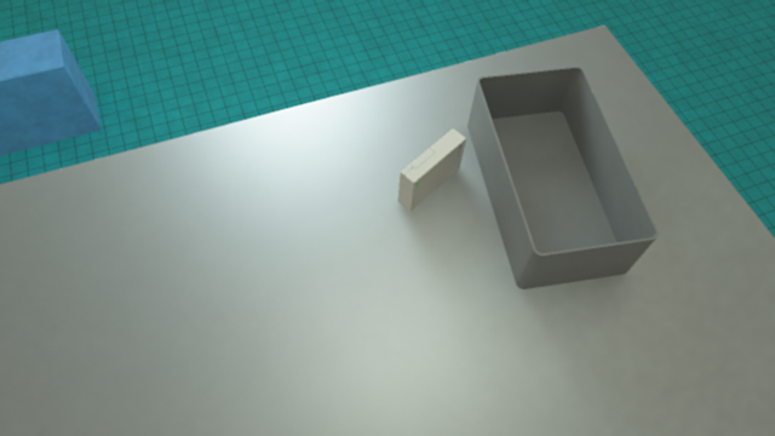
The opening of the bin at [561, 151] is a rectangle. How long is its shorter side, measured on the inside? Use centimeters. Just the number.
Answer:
16
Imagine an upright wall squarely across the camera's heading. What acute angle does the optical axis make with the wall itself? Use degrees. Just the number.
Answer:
31
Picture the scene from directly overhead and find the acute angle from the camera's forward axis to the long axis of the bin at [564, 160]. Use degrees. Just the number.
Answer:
13
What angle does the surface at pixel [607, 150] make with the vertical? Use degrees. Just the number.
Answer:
0
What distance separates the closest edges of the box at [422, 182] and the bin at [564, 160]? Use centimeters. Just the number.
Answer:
3
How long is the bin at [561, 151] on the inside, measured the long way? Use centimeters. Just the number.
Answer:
29
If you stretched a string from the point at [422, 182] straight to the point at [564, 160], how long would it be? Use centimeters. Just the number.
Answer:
25
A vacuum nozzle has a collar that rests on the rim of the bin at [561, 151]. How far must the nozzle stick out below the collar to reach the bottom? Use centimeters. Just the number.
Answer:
10
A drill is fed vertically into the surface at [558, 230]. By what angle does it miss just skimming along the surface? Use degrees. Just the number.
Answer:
90
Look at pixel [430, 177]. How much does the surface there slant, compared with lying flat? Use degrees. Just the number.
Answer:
89
